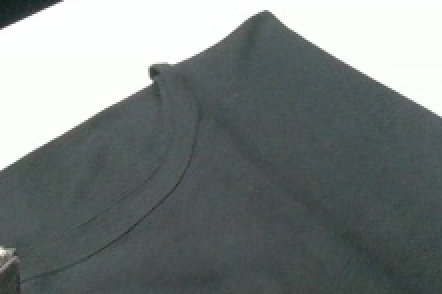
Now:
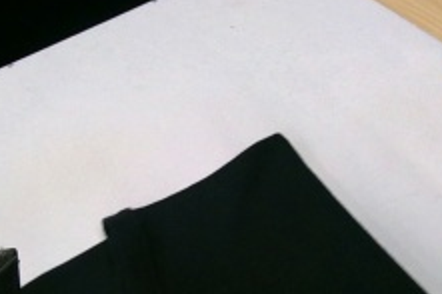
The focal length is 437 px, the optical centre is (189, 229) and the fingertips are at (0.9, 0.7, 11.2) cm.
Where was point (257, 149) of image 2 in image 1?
[249, 25]
